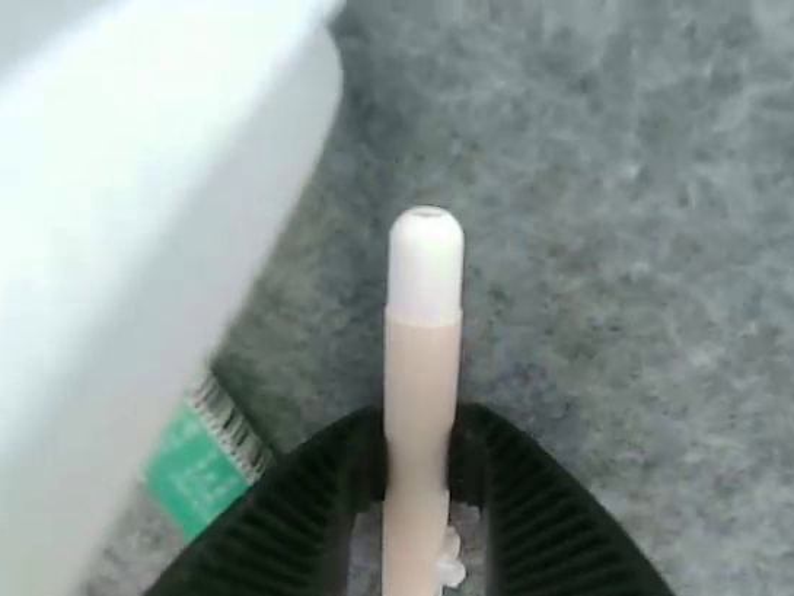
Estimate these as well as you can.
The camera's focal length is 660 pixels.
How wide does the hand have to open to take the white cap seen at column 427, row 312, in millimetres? About 11 millimetres across.
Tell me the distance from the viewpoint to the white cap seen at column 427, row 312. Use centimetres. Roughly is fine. Approximately 10 centimetres.
